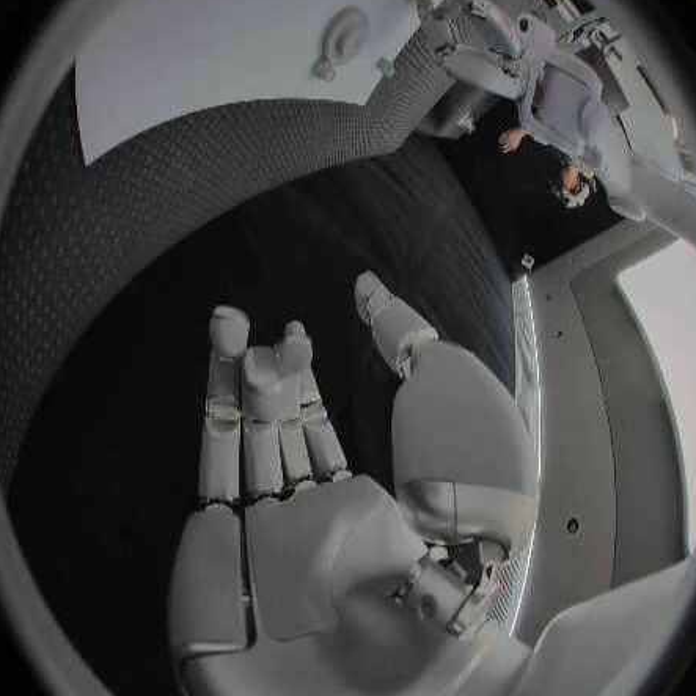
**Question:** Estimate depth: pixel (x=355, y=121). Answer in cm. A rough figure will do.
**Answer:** 33 cm

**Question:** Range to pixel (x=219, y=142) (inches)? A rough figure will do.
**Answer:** 6 in

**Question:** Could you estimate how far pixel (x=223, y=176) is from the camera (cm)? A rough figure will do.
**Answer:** 20 cm

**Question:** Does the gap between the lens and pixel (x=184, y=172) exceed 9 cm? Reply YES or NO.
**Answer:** YES

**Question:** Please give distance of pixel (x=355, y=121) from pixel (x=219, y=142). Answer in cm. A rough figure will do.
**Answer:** 29 cm

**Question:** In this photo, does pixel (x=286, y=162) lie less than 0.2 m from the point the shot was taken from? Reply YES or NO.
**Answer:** NO

